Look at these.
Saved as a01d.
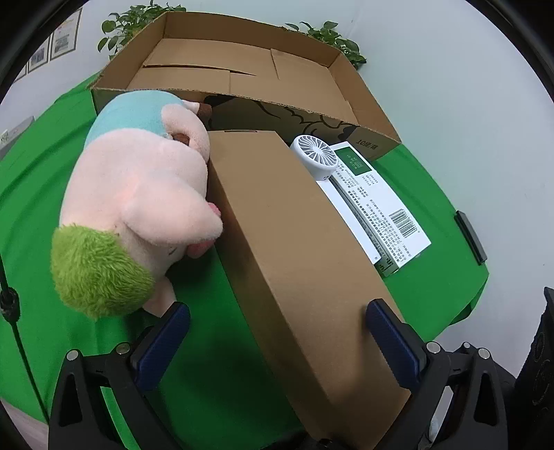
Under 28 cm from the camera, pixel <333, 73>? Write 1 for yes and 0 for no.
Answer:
0
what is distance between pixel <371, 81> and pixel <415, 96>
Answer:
approx. 34.8 cm
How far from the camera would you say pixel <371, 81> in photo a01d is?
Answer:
approx. 85.1 cm
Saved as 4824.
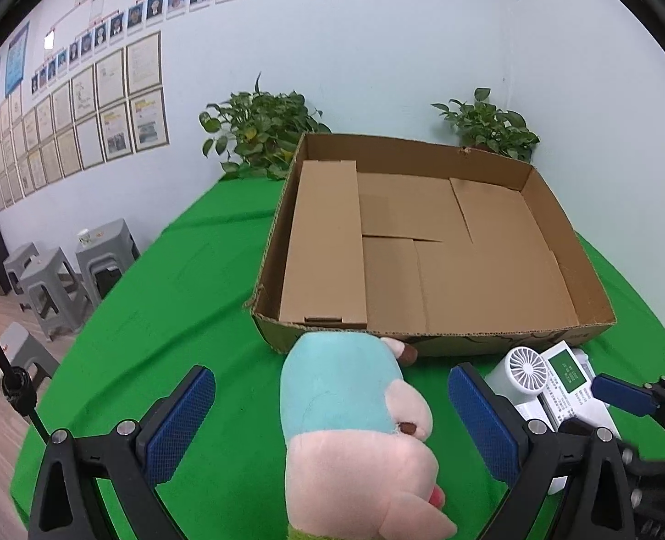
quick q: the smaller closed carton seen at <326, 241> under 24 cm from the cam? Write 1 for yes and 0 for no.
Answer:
0
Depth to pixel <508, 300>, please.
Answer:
approx. 39.0 cm
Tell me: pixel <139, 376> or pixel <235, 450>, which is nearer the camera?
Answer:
pixel <235, 450>
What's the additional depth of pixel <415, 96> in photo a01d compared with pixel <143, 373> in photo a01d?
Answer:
approx. 56.6 cm
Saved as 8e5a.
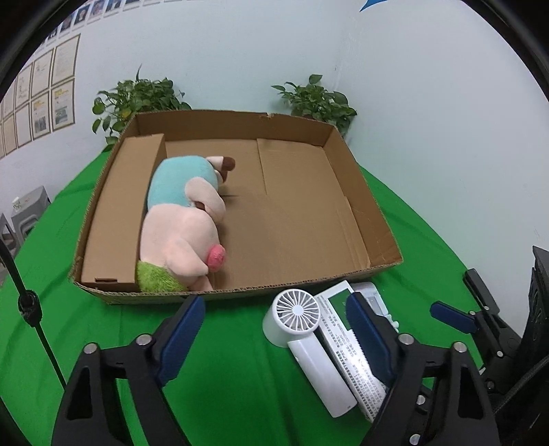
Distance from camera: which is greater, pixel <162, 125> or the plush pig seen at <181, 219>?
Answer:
pixel <162, 125>
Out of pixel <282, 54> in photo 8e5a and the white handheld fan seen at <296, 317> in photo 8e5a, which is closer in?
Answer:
the white handheld fan seen at <296, 317> in photo 8e5a
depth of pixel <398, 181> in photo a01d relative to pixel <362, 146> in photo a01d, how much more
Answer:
approx. 11.8 cm
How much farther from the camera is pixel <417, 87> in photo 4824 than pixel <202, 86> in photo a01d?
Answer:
91.8 cm
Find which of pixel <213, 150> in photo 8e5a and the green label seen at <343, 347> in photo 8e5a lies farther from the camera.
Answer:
pixel <213, 150> in photo 8e5a
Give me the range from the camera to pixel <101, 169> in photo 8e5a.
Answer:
approx. 54.8 cm
